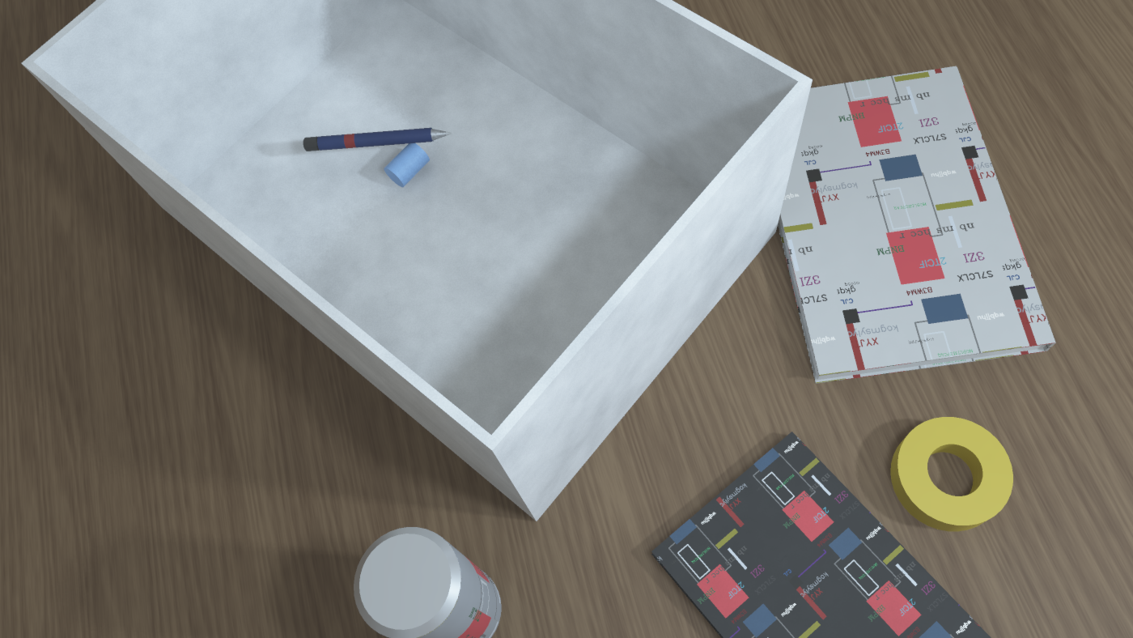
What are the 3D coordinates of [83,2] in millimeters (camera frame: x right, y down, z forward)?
(-417, -273, 798)

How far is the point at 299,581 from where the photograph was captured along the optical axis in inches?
22.99

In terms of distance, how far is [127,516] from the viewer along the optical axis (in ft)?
2.005

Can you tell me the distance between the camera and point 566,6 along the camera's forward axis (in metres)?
0.595

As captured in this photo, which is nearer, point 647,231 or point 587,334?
point 587,334

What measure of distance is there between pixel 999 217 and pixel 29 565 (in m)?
0.682

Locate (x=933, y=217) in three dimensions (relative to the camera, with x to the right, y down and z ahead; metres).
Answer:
(0.249, -0.069, 0.626)

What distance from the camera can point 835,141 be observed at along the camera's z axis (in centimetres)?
65.7

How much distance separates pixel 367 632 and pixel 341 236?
0.279 metres

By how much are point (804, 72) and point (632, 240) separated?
0.194m

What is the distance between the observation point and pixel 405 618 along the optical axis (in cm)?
43.8

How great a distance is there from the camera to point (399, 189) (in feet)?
2.262

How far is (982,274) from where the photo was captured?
1.990 feet

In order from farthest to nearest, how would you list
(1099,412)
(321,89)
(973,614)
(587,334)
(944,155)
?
(321,89) → (944,155) → (1099,412) → (973,614) → (587,334)

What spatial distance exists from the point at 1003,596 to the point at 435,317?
397 millimetres

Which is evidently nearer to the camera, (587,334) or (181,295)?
(587,334)

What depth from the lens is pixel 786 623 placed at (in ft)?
1.765
